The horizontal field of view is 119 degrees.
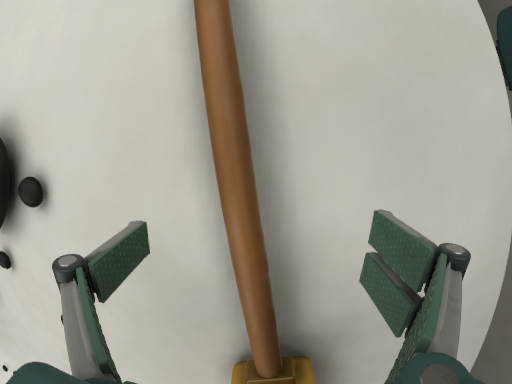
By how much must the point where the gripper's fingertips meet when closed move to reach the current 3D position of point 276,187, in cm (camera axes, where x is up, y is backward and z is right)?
(4.3, -6.4, 1.8)

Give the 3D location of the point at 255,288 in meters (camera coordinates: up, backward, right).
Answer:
(-0.085, -0.205, 0.000)

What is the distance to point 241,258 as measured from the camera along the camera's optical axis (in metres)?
0.200

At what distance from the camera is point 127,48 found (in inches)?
8.02

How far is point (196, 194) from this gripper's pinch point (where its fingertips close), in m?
0.097

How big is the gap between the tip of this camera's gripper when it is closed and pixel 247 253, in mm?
30

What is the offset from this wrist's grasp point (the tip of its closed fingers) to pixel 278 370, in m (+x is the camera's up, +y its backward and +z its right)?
(-0.169, -0.063, 0.025)

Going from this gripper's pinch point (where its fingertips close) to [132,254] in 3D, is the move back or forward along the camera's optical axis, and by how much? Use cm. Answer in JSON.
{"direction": "back", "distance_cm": 2.6}

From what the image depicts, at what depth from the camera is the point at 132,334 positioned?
290 mm

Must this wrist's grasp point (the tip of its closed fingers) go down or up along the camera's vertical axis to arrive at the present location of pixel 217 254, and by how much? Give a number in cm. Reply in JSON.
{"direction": "down", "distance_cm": 2.8}

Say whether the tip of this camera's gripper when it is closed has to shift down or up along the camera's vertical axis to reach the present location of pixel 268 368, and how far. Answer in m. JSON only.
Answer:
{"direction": "down", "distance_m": 0.159}

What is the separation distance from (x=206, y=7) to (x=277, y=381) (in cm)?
38.2

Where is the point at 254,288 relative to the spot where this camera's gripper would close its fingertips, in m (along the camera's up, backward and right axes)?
(-0.046, -0.033, -0.003)

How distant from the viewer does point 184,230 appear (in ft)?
0.813

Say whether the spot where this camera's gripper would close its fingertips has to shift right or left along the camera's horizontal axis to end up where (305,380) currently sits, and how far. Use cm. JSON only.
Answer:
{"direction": "right", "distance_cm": 5.9}

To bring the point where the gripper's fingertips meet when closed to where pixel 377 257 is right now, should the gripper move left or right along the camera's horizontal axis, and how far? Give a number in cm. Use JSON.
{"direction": "right", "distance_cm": 8.7}

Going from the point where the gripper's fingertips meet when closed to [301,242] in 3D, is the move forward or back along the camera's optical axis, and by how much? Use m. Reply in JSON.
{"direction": "forward", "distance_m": 0.077}

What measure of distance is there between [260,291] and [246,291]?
1.2cm

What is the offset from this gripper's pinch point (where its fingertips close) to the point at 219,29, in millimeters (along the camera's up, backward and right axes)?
(166, 8, -30)

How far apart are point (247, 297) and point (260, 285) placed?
1.8 cm
